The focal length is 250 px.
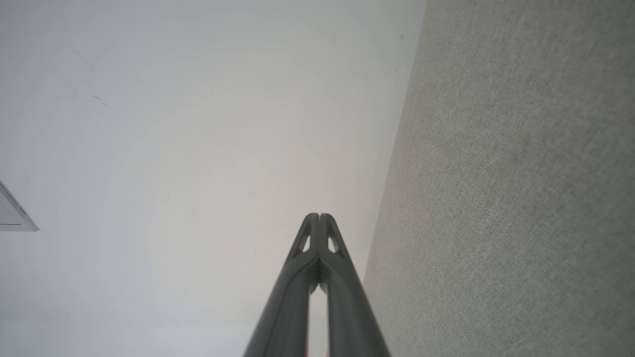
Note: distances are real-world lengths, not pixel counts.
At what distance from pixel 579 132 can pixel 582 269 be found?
66mm

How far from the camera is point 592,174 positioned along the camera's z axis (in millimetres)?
106

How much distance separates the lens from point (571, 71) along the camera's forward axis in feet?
0.369

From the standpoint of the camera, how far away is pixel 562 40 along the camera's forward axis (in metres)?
0.116

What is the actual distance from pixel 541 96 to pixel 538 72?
14 mm

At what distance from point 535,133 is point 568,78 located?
0.031 m

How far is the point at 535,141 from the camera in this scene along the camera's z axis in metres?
0.135

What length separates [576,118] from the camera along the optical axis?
0.364 feet

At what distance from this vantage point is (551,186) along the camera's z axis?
126 millimetres

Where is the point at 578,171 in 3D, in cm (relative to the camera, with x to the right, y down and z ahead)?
(12.5, -0.3, 11.2)

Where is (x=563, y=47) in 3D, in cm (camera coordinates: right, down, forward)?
(12.4, -6.5, 11.6)

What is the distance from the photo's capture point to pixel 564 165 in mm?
118

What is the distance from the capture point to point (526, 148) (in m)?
0.141

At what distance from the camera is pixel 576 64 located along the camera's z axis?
110mm

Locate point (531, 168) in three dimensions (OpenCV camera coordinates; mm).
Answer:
(124, -5, 138)

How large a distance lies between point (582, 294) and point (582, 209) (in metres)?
0.042
